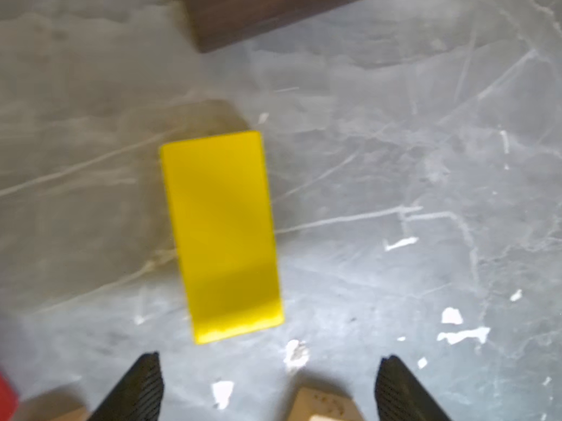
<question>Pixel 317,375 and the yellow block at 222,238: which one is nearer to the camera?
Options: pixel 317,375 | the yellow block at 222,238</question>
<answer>the yellow block at 222,238</answer>
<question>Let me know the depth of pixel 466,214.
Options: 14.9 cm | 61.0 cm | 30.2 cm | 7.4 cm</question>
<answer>14.9 cm</answer>
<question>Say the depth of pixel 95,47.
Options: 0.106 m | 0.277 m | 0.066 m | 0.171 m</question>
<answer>0.106 m</answer>
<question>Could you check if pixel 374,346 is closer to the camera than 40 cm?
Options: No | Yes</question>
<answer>Yes</answer>
